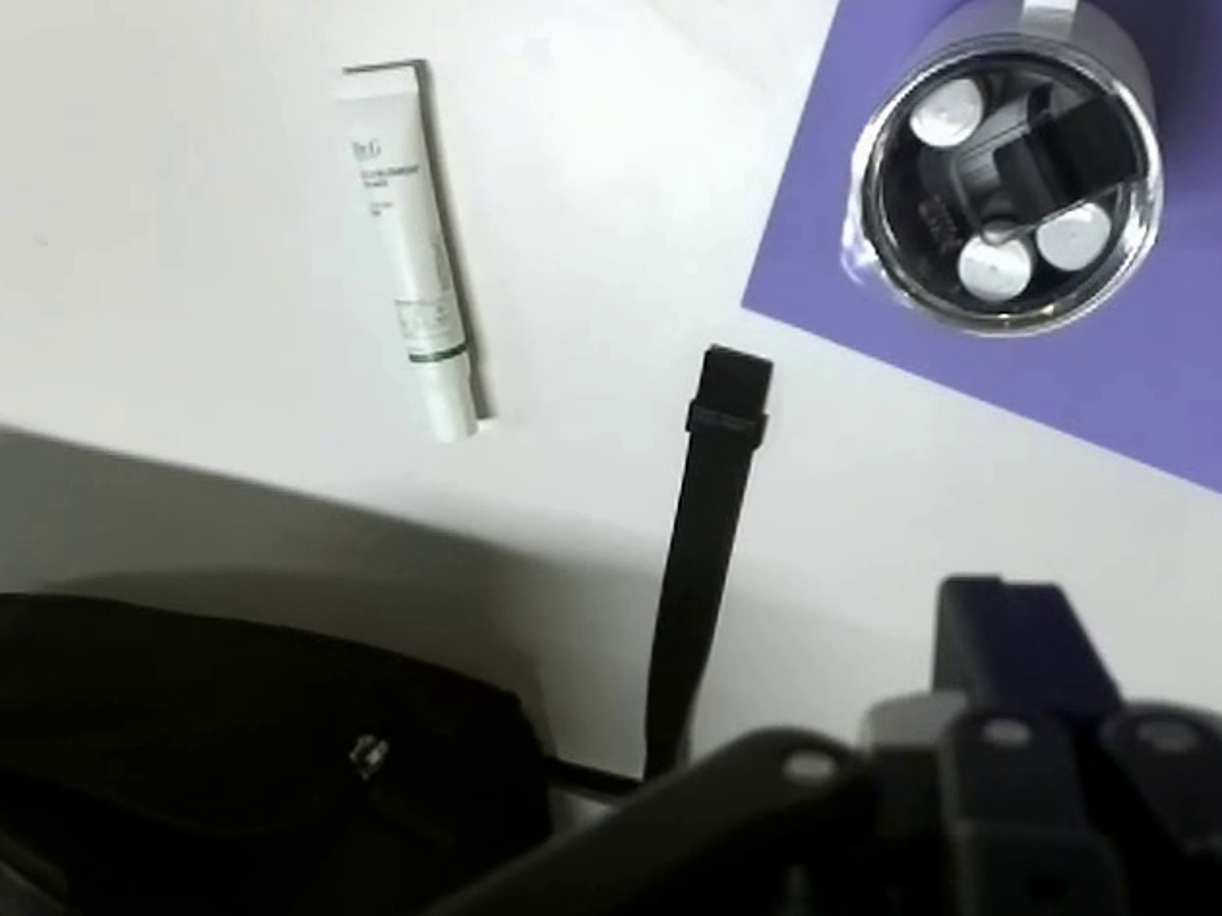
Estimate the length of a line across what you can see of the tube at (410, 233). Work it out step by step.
True span ~ 14.4 cm
Edge pixels: (380, 64), (447, 439)
Span in the image = sqrt((447 - 380)**2 + (439 - 64)**2) = 381 px
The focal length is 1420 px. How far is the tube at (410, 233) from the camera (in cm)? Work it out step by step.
Depth = focal length * true span / span in the image = 1420 * 14.4 / 381 = 53.7 cm
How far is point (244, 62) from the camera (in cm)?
53.2
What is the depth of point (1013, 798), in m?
0.117
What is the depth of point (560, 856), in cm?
10.8
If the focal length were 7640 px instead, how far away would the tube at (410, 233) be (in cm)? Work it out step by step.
Depth = focal length * true span / span in the image = 7640 * 14.4 / 381 = 288.8 cm
